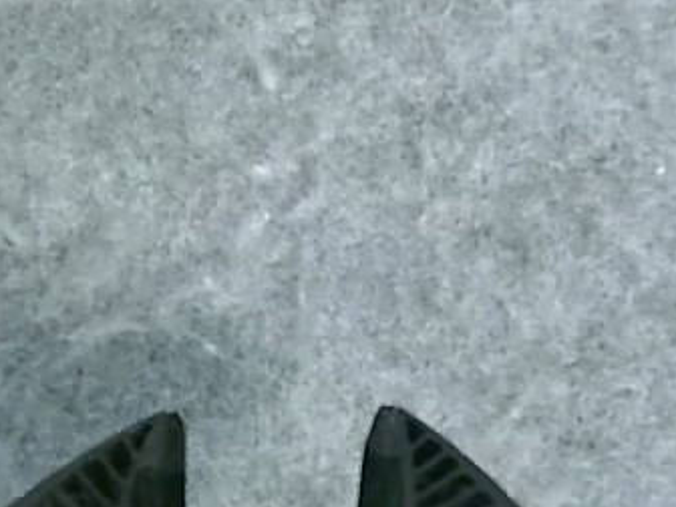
distance from camera to pixel 632,137? Answer in millimeters. Tell me briefly.
Answer: Looking through the camera, pixel 632,137 is about 165 mm away.
Give me the range from the camera to pixel 290,497. Answer in millimeters. Tell me briefly.
Answer: The z-distance from the camera to pixel 290,497 is 164 mm.
Camera distance of pixel 256,334? Answer in millimeters. Tell me briefly.
Answer: The camera depth at pixel 256,334 is 166 mm.
Let me check the distance from pixel 256,334 to pixel 290,497. Answer in millimeters. Use a full sentence.
Answer: The segment joining pixel 256,334 and pixel 290,497 has a length of 30 mm.
From the camera, how far is pixel 532,234? Answer in millimeters. Tell me briefly.
Answer: From the lens, pixel 532,234 is about 165 mm away.
